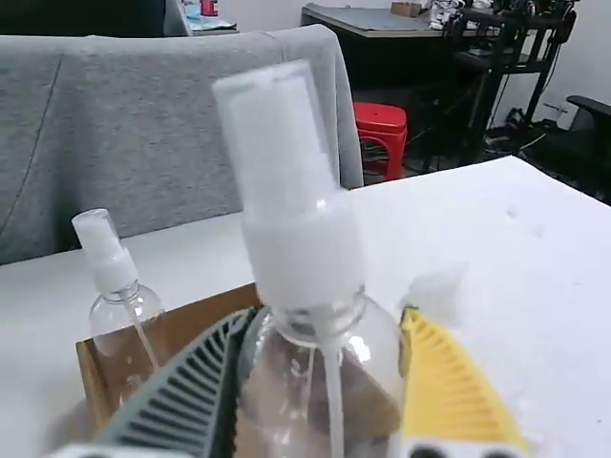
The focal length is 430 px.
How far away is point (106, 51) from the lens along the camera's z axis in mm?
354

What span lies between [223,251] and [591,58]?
2.393m

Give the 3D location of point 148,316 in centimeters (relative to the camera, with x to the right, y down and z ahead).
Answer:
(-9.4, 5.2, 25.8)

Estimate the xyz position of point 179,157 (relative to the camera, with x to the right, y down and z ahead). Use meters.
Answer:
(-0.128, -0.072, 0.435)

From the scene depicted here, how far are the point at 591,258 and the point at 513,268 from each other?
0.341 feet

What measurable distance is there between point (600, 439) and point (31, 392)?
0.406 m

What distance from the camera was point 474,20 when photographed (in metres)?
1.769

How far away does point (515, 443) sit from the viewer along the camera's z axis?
0.103 meters

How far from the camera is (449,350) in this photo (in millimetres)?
138

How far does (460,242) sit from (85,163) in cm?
40.1

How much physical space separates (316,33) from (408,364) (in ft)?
1.375

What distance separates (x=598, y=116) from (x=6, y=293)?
156.4 centimetres

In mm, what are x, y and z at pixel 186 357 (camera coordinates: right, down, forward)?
(-37, 39, 133)

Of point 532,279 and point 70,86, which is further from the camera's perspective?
point 532,279

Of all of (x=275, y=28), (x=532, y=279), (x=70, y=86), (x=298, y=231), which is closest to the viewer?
(x=298, y=231)

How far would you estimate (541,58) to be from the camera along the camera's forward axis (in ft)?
6.076

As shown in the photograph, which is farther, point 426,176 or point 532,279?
point 426,176

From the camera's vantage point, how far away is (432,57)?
6.939 feet

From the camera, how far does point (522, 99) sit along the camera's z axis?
8.106 feet

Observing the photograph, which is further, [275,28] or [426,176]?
[275,28]

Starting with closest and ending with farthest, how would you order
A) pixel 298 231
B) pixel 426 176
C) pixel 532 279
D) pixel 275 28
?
pixel 298 231 < pixel 532 279 < pixel 426 176 < pixel 275 28

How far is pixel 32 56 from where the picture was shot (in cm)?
33.4

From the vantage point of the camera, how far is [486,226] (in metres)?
0.530
